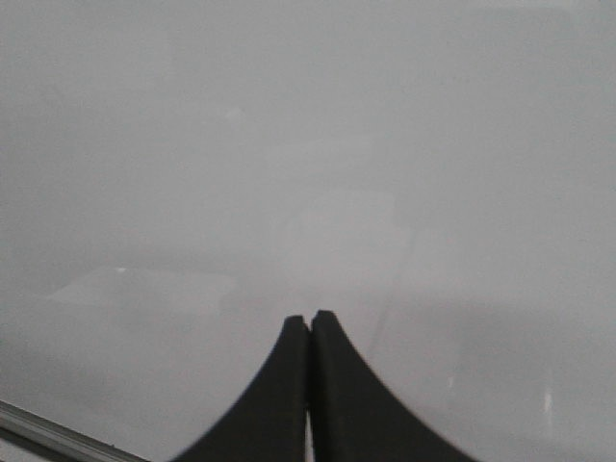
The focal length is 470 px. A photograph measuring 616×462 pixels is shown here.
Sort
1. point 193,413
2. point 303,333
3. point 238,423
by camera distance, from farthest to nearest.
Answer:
point 193,413 → point 303,333 → point 238,423

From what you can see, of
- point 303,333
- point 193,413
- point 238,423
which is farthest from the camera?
point 193,413

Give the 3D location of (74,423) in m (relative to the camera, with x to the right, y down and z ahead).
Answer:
(-0.159, 0.136, 0.318)

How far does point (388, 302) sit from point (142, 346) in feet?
0.565

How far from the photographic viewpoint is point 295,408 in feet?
0.246

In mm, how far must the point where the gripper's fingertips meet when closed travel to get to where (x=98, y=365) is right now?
254

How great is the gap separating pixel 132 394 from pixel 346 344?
258mm

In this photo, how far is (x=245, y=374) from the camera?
0.274m

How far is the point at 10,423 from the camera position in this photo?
0.336 m

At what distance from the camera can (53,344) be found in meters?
0.330

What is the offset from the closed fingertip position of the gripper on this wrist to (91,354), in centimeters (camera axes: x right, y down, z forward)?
(-14.9, 5.8, 20.2)

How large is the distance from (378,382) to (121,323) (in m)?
0.268

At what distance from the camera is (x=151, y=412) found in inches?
11.83

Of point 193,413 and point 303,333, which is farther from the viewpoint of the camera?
point 193,413

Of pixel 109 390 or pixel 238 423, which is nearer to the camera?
pixel 238 423

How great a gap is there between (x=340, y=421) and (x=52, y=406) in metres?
0.326

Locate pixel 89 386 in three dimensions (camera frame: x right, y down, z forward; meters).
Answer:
(-0.148, 0.110, 0.318)

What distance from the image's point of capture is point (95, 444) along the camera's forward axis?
312 mm

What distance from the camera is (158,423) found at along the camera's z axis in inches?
11.75

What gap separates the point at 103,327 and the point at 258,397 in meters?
0.274

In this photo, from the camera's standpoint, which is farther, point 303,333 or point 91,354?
point 91,354

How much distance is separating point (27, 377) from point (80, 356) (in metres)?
0.047

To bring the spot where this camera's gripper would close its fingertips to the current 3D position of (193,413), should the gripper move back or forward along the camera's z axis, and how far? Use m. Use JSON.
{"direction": "forward", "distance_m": 0.173}

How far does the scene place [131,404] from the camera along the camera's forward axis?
306 millimetres

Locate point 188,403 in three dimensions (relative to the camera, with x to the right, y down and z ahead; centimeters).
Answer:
(-7.6, 11.2, 29.1)

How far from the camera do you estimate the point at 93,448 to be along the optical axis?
1.023 feet
